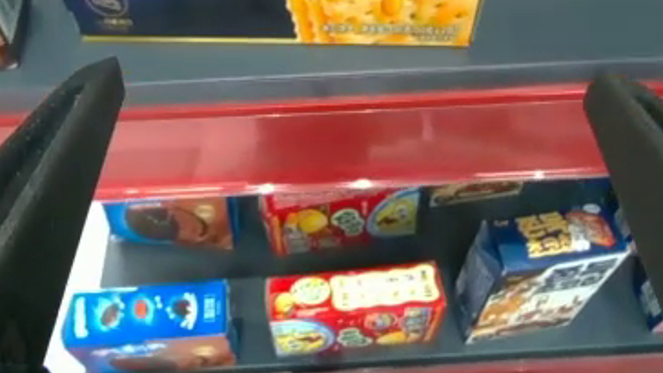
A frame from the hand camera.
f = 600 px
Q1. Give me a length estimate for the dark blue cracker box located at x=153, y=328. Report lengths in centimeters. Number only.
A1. 13.5

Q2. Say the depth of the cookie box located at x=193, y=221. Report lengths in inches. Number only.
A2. 22.7

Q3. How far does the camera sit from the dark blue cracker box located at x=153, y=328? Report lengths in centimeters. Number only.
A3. 47.3

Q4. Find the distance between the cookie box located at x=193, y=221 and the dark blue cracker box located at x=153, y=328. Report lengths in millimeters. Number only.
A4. 124

